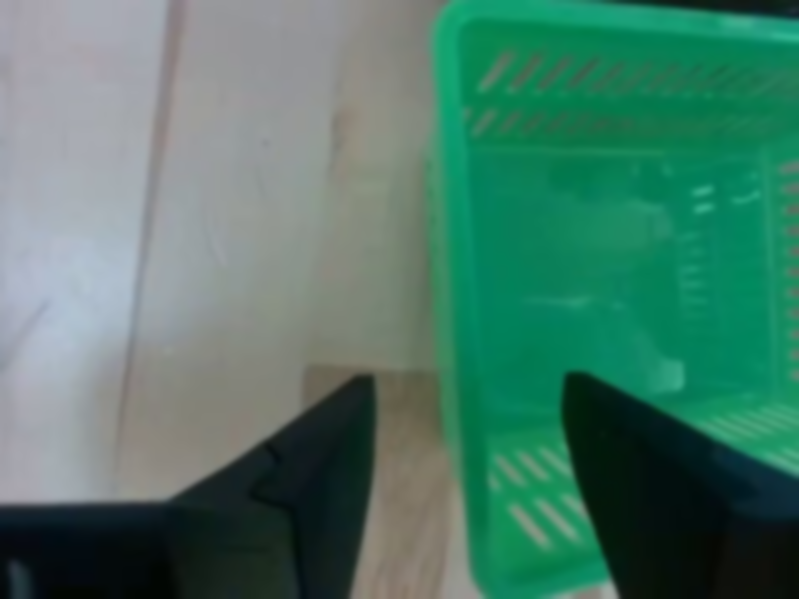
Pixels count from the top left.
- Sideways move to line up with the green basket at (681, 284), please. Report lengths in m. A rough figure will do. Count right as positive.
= +0.07
